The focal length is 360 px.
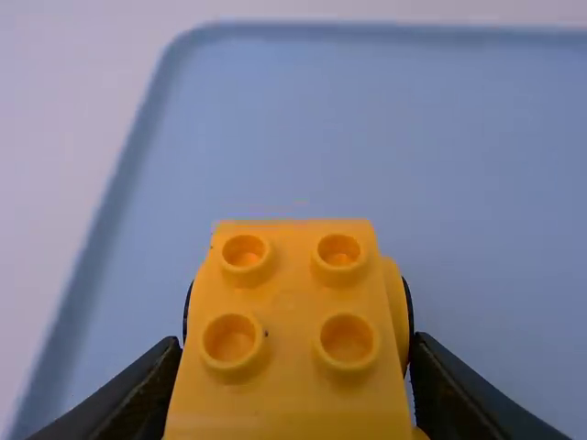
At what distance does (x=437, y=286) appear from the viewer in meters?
0.14

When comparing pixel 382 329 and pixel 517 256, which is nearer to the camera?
pixel 382 329

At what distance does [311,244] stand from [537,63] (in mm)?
204

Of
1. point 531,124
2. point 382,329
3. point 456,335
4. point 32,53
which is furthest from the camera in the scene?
point 32,53

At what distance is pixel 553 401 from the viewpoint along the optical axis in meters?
0.12

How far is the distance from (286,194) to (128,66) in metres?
0.14

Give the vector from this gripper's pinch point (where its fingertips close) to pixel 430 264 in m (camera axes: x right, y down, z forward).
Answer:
(0.054, -0.019, 0.050)

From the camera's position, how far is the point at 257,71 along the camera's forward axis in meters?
0.20

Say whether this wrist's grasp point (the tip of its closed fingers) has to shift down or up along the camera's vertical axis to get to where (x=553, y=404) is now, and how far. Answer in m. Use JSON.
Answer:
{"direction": "down", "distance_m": 0.026}

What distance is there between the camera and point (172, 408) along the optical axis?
64 millimetres

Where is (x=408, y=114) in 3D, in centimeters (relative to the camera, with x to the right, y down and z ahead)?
(5.9, -5.7, 18.6)

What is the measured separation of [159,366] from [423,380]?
0.05 metres

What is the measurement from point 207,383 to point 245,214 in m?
0.10

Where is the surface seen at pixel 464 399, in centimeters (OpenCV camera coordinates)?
(2.9, 3.0, 6.1)

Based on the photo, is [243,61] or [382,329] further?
[243,61]

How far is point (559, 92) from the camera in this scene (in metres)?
0.19

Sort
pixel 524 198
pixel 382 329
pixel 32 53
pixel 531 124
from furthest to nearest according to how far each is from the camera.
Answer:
1. pixel 32 53
2. pixel 531 124
3. pixel 524 198
4. pixel 382 329

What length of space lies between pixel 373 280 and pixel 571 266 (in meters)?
0.12

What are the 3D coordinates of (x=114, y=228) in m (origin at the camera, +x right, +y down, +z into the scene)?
(-0.081, 0.002, 0.160)

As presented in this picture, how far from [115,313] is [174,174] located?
6.8 centimetres

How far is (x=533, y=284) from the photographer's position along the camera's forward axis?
14.0cm

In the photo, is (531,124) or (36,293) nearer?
(36,293)

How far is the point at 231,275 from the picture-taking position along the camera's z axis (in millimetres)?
72

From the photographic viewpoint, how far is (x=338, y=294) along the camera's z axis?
7.1 cm

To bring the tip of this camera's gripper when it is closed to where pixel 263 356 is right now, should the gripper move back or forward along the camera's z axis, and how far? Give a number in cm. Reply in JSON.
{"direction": "back", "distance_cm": 3.2}

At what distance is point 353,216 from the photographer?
157mm

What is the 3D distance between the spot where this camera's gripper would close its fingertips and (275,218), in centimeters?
7.4
